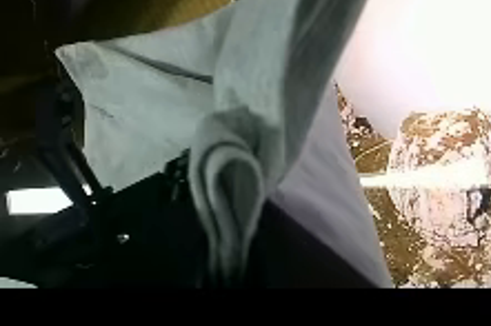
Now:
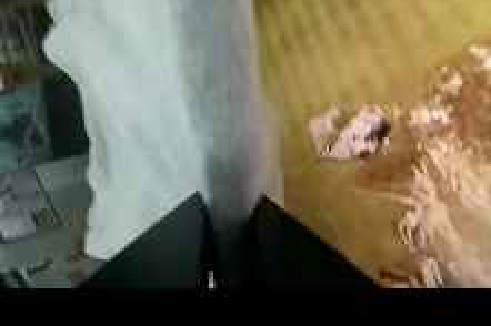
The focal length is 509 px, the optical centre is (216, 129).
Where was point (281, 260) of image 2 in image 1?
on the gripper
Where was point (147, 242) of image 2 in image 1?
on the gripper
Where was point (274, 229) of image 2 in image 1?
on the gripper
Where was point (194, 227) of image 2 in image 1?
on the gripper
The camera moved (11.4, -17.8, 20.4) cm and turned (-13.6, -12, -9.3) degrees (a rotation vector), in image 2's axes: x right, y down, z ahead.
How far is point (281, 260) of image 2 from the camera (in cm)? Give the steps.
Match in image 1: it moves with the camera, so can't triangulate
Estimated depth: about 11.5 cm
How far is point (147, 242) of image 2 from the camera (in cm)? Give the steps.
Match in image 1: it moves with the camera, so can't triangulate
Estimated depth: about 11.5 cm
